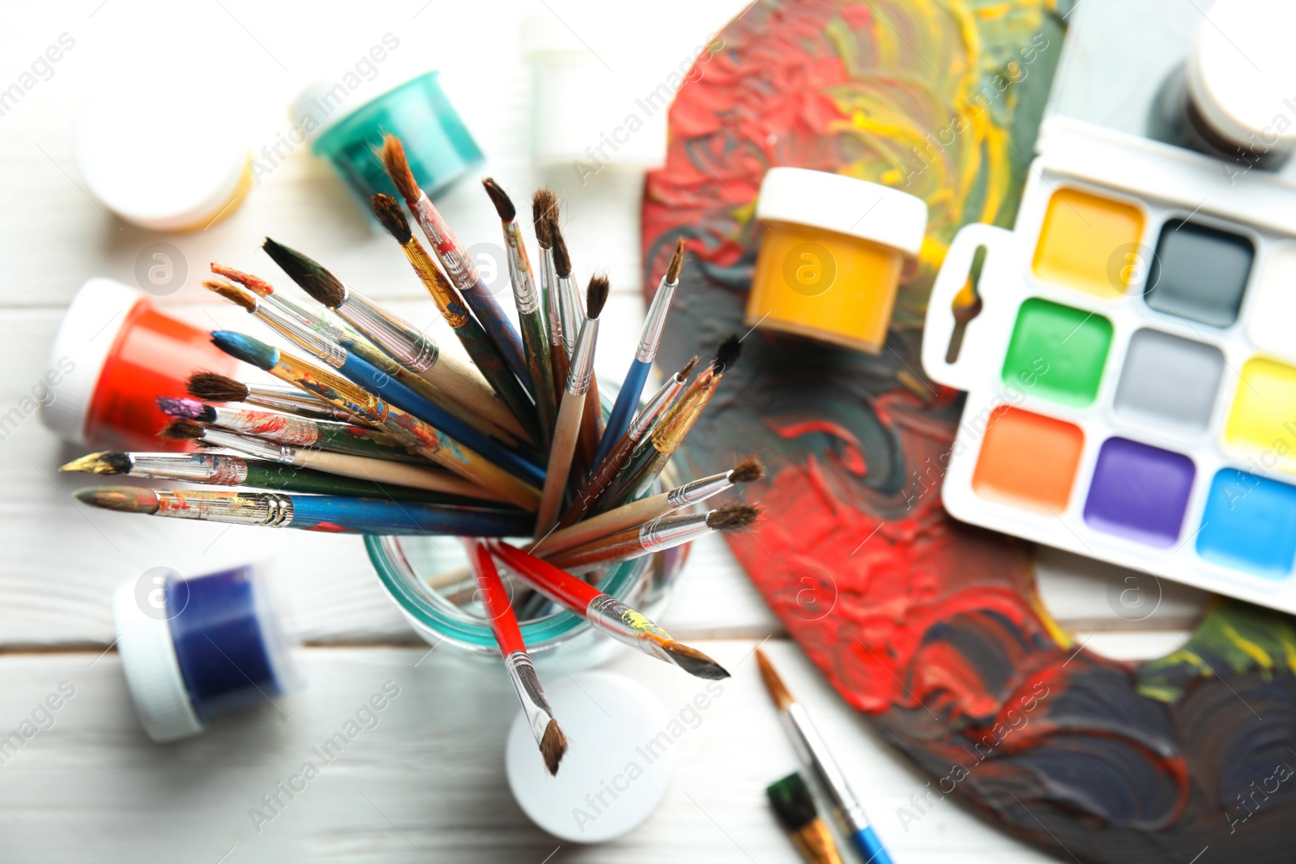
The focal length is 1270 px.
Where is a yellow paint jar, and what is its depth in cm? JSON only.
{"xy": [833, 255], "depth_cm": 34.8}
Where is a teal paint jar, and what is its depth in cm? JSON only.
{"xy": [393, 117], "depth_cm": 35.3}
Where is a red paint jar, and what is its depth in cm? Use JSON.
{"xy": [121, 368], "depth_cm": 34.7}
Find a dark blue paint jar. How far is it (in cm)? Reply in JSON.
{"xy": [198, 648], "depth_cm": 34.3}
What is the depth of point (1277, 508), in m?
0.368
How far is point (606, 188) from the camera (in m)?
0.376
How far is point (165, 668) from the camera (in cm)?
34.5
